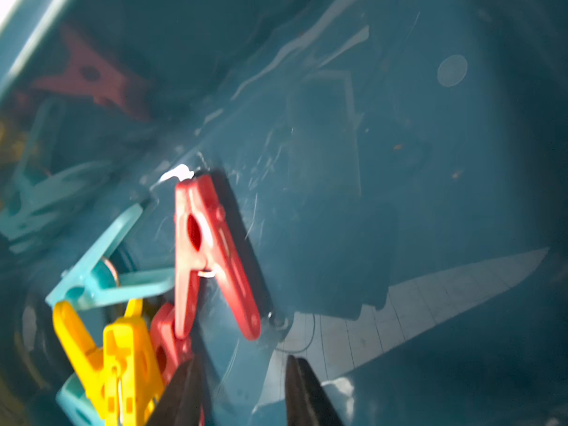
The hand-frame displacement from the fingertips to the light blue clothespin at (x=87, y=289) is 6 cm to the left, 0 cm up and 3 cm forward.
In the photo, the yellow clothespin at (x=119, y=375) is found to the left of the gripper.
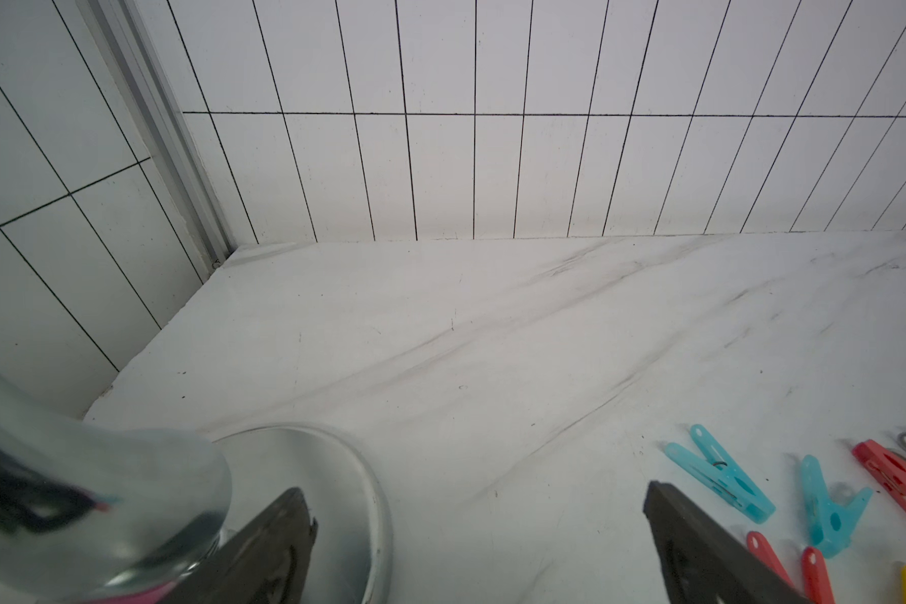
The hand-frame displacement from the fingertips to the red clothespin at (x=814, y=565) is 17 cm to the right, 10 cm down and 4 cm forward.
In the photo, the light-blue clothespin at (x=716, y=472) is found to the right of the gripper.
